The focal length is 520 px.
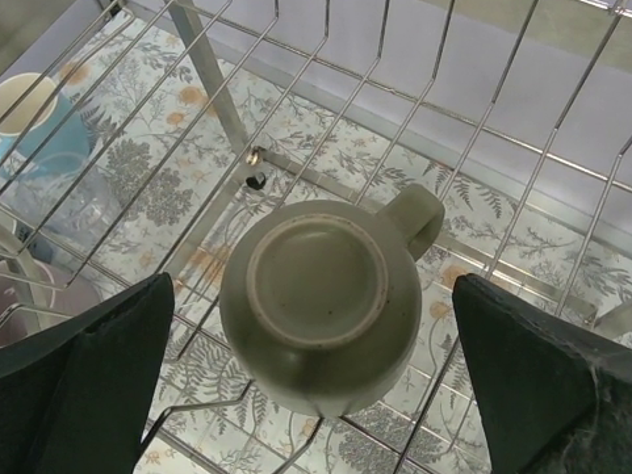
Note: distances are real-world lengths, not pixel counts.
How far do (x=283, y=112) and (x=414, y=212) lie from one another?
50.6 cm

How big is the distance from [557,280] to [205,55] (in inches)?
16.18

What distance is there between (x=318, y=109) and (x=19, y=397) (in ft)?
1.959

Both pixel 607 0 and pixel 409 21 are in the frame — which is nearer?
pixel 607 0

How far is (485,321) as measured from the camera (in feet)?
0.398

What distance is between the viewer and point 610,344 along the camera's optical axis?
0.299 feet

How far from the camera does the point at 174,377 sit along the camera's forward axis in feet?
1.726

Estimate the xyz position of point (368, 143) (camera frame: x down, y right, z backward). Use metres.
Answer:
(-0.112, 0.063, -0.614)

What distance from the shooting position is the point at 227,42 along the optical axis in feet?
2.241

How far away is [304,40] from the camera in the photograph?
59.4 cm

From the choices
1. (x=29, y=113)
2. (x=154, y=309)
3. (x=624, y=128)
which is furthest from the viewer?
(x=29, y=113)

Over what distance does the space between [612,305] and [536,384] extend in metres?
0.501

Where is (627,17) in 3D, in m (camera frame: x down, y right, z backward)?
(-0.090, 0.128, -0.205)

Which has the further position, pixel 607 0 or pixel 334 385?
pixel 607 0

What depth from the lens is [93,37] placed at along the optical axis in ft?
2.344

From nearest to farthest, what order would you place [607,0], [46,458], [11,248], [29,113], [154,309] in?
1. [46,458]
2. [154,309]
3. [11,248]
4. [607,0]
5. [29,113]

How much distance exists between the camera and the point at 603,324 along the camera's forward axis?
433 mm

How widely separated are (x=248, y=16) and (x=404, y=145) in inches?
9.66

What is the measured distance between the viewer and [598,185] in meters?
0.532

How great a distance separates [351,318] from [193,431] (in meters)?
0.419

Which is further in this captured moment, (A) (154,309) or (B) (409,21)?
(B) (409,21)

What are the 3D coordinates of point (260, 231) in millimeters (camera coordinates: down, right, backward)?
(-2, -17, -156)

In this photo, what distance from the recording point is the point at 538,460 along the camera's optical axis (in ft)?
0.307
